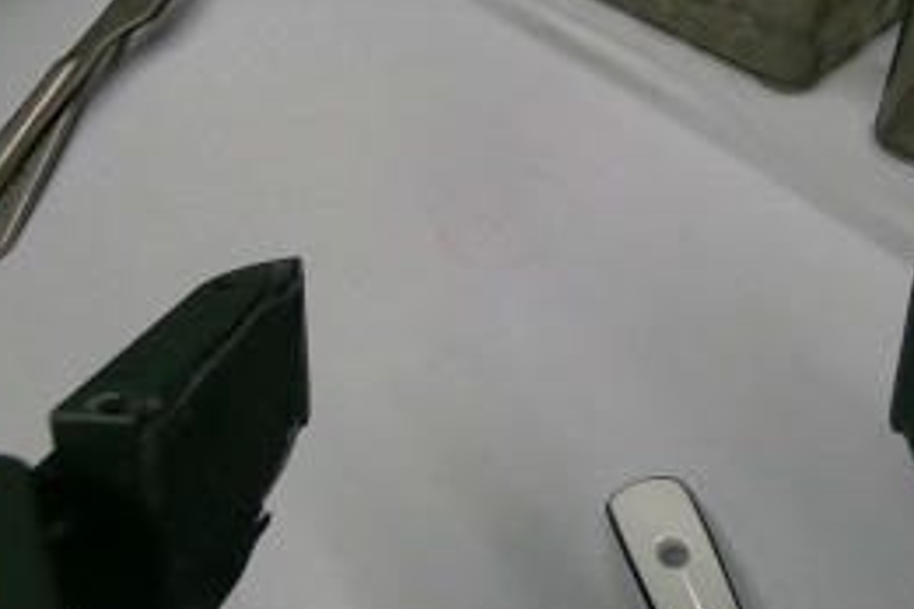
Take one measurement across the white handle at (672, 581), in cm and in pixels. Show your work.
True size ≈ 1.5 cm
Edge pixels: (647, 594), (720, 560)
Apparent size = sqrt((720 - 647)^2 + (594 - 560)^2) = 81 px
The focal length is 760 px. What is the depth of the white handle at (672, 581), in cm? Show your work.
Depth = focal length * true size / apparent size = 760 * 1.5 / 81 = 14.1 cm
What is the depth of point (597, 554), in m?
0.152
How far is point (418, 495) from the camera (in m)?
0.166
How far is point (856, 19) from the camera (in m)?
0.235
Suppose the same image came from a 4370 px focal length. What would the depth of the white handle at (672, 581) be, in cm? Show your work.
Depth = focal length * true size / apparent size = 4370 * 1.5 / 81 = 80.9 cm
